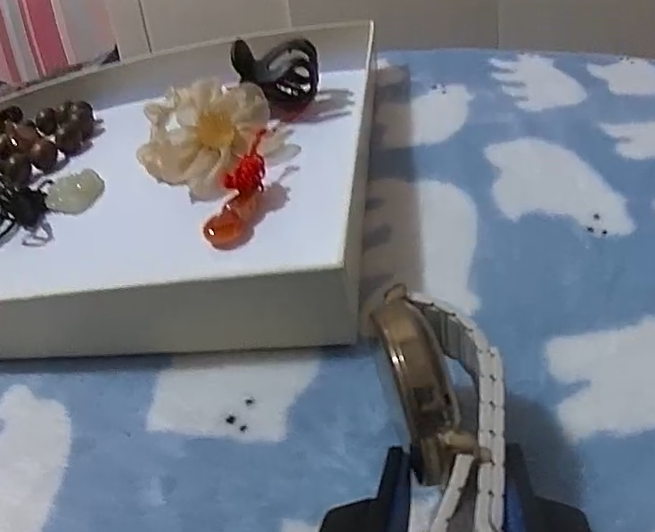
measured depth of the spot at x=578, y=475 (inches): 5
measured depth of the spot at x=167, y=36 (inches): 42
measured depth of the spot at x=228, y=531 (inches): 5
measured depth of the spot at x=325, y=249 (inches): 8
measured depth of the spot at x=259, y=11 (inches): 40
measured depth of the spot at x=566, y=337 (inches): 6
